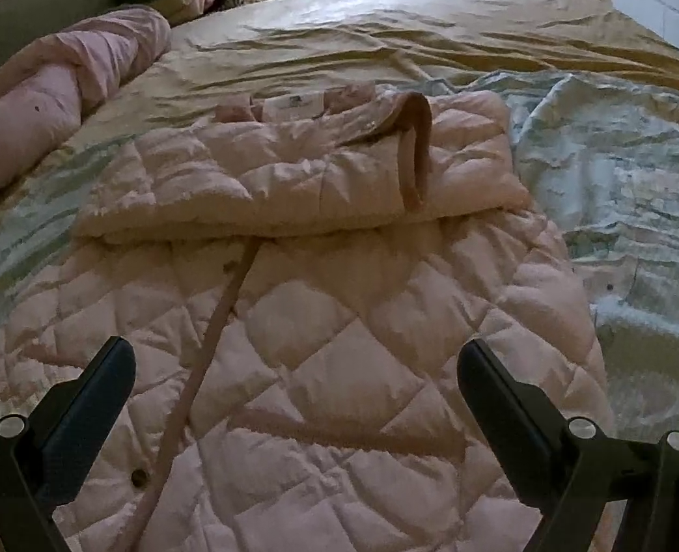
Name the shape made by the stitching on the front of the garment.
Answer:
The stitching forms diamond shapes.
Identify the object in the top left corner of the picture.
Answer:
It is a bunched-up piece of pink fabric.
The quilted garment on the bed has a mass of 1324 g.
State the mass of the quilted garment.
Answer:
The quilted garment has a mass of 1324 g.
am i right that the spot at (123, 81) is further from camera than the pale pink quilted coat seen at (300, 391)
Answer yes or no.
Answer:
yes
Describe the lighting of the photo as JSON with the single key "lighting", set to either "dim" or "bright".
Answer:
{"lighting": "dim"}
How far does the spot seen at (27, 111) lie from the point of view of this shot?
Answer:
Approximately 67.9 centimetres.
